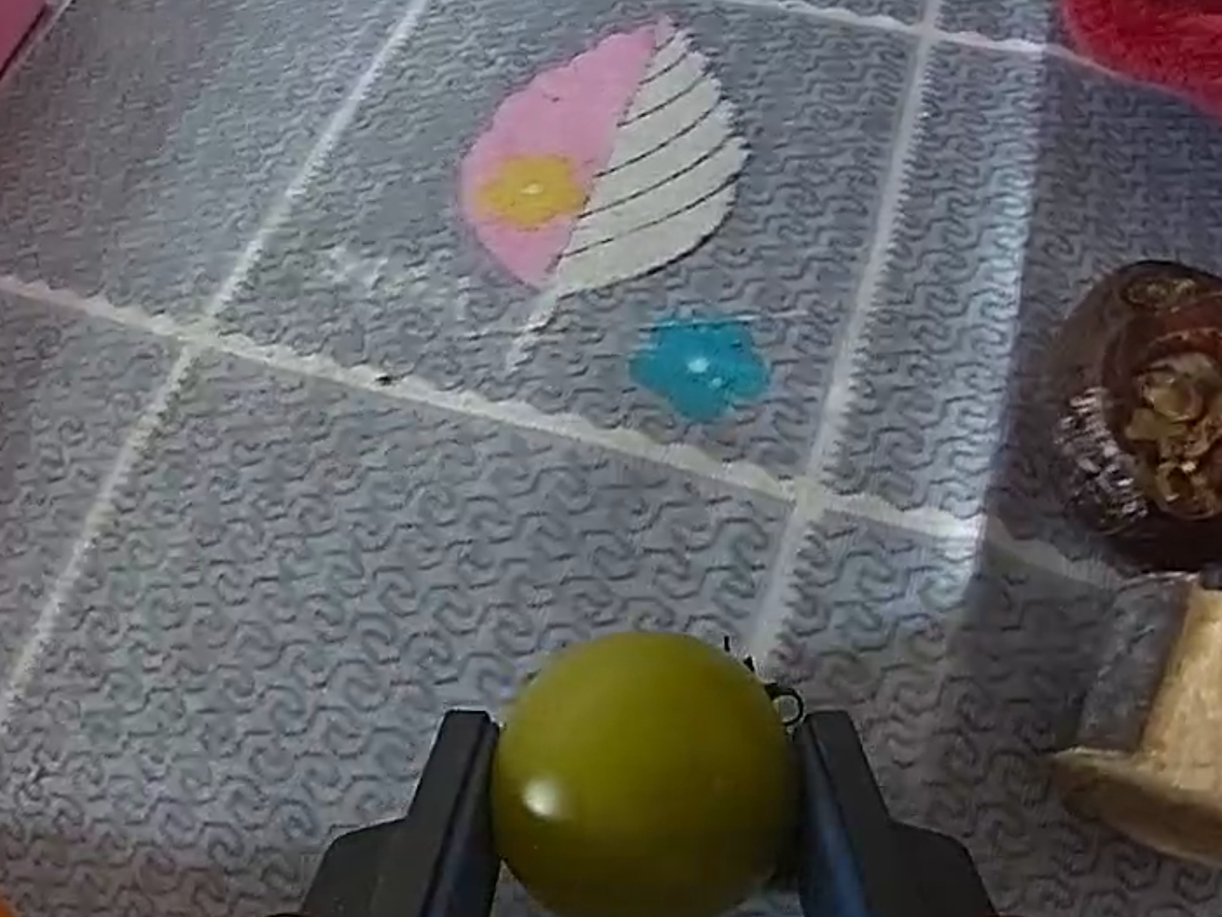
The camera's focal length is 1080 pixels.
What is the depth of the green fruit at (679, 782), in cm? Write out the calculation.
True span ≈ 3.1 cm
Endpoints: (493, 782), (796, 782)
Apparent span = 796 - 493 = 303 px
Distance from the camera = focal length · true span / apparent span = 1080 · 3.1 / 303 = 11.0 cm
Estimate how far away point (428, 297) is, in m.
0.17
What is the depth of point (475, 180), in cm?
18.2
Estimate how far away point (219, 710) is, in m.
0.14
